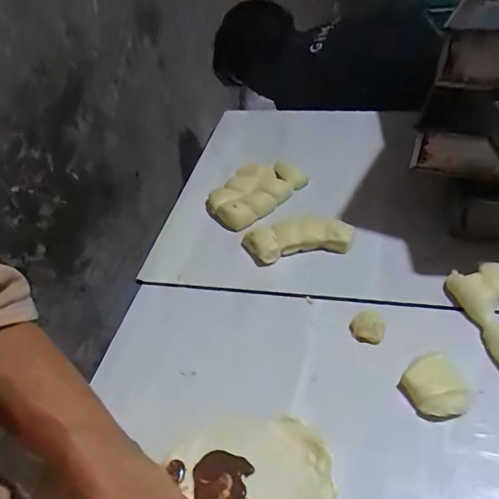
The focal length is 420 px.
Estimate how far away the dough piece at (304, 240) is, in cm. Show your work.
Opposite edges: (243, 246), (353, 230)
Actual size ≈ 14.1 cm
Apparent size = √((353 - 243)² + (246 - 230)²) = 111 px
Distance = focal length × actual size / apparent size = 420 × 14.1 / 111 = 53.4 cm
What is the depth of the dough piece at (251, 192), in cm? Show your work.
Opposite edges: (217, 220), (290, 164)
Actual size ≈ 13.5 cm
Apparent size = √((290 - 217)² + (220 - 164)²) = 92 px
Distance = focal length × actual size / apparent size = 420 × 13.5 / 92 = 61.6 cm
